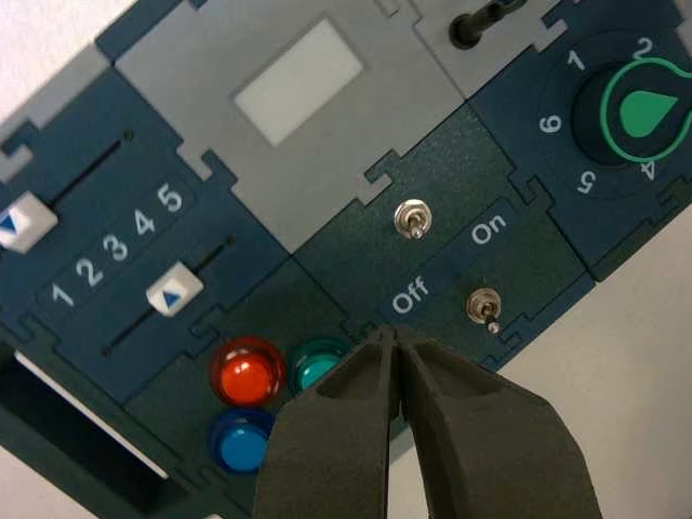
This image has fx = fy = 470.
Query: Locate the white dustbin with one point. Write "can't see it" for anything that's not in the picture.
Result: can't see it
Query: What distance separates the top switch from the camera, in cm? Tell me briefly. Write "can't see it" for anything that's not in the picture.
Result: About 20.1 cm from the camera.
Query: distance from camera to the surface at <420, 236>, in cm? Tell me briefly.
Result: Approximately 20.4 cm.
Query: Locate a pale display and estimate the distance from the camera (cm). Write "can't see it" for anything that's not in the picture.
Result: <300, 81>, 18.8 cm
